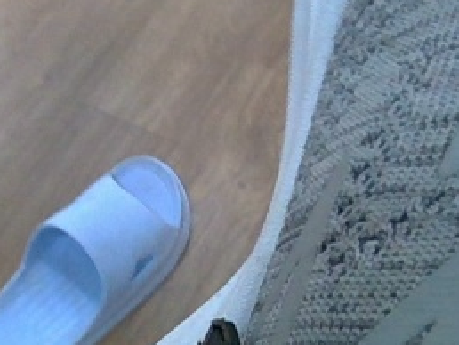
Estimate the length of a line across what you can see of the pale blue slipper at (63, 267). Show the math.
Actual span ≈ 10.0 cm
Opposite edges: (33, 235), (117, 324)
Span in pixels = sqrt((117 - 33)^2 + (324 - 235)^2) = 122 px
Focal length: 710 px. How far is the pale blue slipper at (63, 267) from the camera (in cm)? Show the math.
Distance = focal length * actual span / span in pixels = 710 * 10.0 / 122 = 58.2 cm
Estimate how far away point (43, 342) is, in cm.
56.7
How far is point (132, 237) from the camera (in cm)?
57.0
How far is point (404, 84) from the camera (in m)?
0.095
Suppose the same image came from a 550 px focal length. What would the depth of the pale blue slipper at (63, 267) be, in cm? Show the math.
Distance = focal length * actual span / span in pixels = 550 * 10.0 / 122 = 45.1 cm
